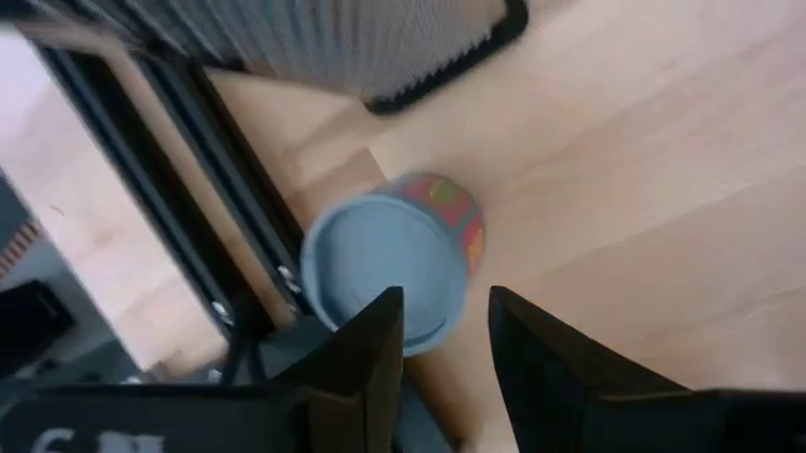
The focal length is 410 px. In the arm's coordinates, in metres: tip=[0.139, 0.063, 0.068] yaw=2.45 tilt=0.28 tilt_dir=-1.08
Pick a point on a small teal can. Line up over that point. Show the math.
Small teal can: pixel (398, 238)
Where the gripper would land: (461, 261)
Gap right in the image ~ -0.023 m
Gap up in the image ~ 0.007 m
Image right, in the arm's axes = (cos(yaw), sin(yaw)) = (cos(2.45), sin(2.45)) = (-0.770, 0.638)
Image up, in the arm's axes = (-sin(yaw), cos(yaw)) = (-0.638, -0.770)
Move = gap right * image right + gap up * image up = -0.023 * (-0.770, 0.638) + 0.007 * (-0.638, -0.770) = (0.013, -0.020) m
Target = tip + move = (0.139, 0.063) + (0.013, -0.020) = (0.152, 0.043) m
Length of the move = sqrt(0.013**2 + (-0.020)**2) = 0.024 m
Lined up to begin with (within 0.02 m)? 0.024 >= 0.02, so no
